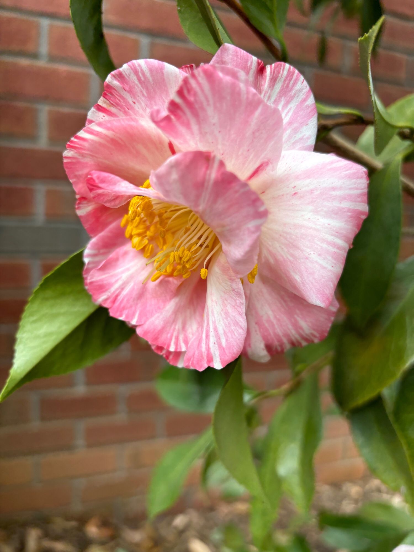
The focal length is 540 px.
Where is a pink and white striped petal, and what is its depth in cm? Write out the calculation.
Location: (311, 222)
Endpoints: (298, 294), (324, 154)
Size in pixels = √((324 − 298)² + (294 − 154)²) = 142 px
Physical size ≈ 4.2 cm
Depth = focal length × physical size ÷ size in pixels = 540 × 4.2 ÷ 142 = 16.0 cm
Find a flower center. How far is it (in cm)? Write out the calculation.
Location: (169, 237)
Endpoints: (128, 207), (207, 269)
Size in pixels = √((207 − 128)² + (269 − 207)²) = 100 px
Physical size ≈ 3.4 cm
Depth = focal length × physical size ÷ size in pixels = 540 × 3.4 ÷ 100 = 18.4 cm
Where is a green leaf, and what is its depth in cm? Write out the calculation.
Location: (372, 250)
Endpoints: (356, 326), (395, 159)
Size in pixels = √((395 − 356)² + (326 − 159)²) = 171 px
Physical size ≈ 6.8 cm
Depth = focal length × physical size ÷ size in pixels = 540 × 6.8 ÷ 171 = 21.5 cm
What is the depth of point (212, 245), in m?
0.18
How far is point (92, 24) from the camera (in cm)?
18.8
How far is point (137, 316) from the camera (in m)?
0.18
